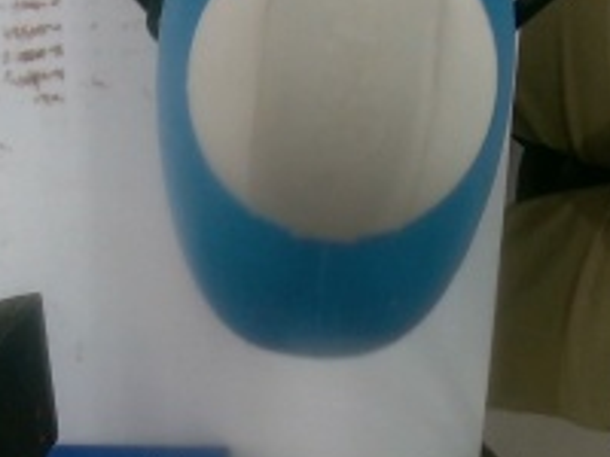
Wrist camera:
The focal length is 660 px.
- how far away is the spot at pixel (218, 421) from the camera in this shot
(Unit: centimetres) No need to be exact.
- 36 cm.
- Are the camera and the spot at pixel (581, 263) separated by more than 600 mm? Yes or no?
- No
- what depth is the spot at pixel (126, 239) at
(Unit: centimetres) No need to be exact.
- The depth is 34 cm.
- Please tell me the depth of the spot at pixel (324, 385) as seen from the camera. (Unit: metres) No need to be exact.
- The camera is 0.35 m from the spot at pixel (324, 385).
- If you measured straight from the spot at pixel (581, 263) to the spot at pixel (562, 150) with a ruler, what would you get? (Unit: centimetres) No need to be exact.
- Best guess: 9 cm.
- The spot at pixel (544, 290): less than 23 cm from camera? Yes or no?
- No
